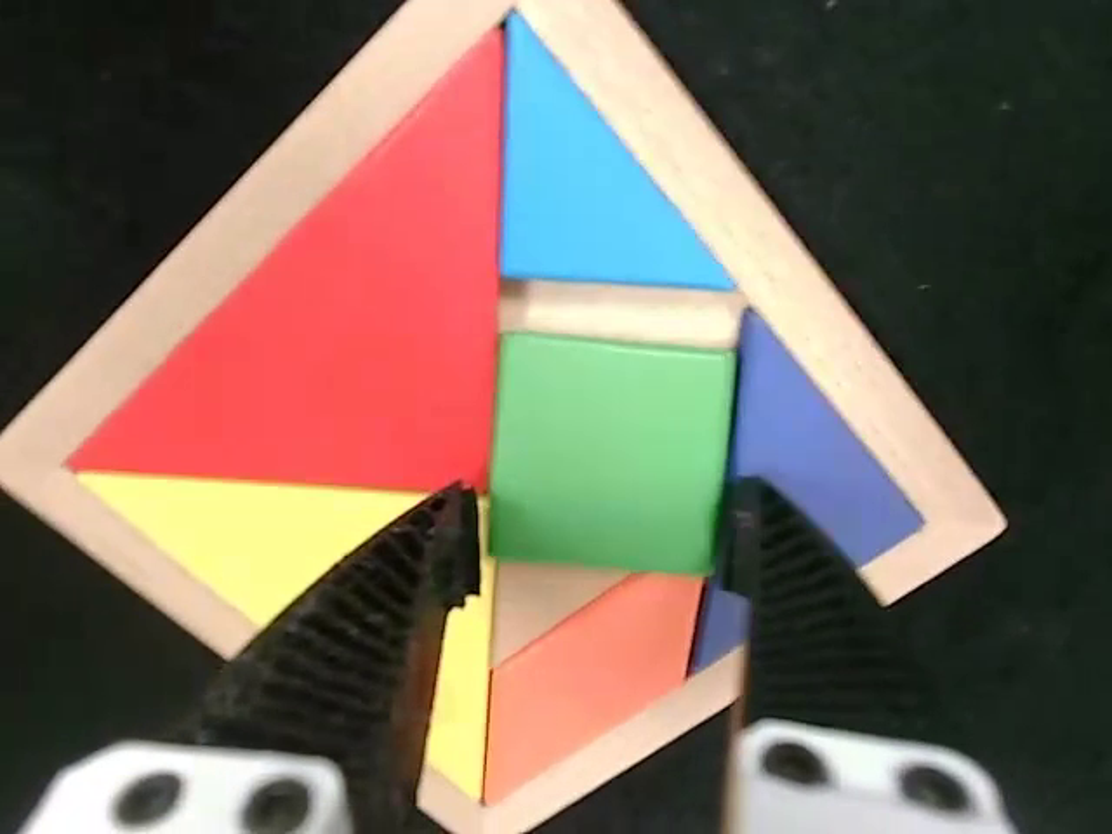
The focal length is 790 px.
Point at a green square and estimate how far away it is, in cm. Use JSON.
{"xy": [608, 454], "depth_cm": 12.9}
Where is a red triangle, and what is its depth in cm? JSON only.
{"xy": [330, 330], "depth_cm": 12.3}
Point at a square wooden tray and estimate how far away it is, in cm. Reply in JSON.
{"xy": [155, 372], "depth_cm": 12.6}
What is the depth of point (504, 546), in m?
0.134
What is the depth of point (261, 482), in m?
0.133
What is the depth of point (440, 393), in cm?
12.7
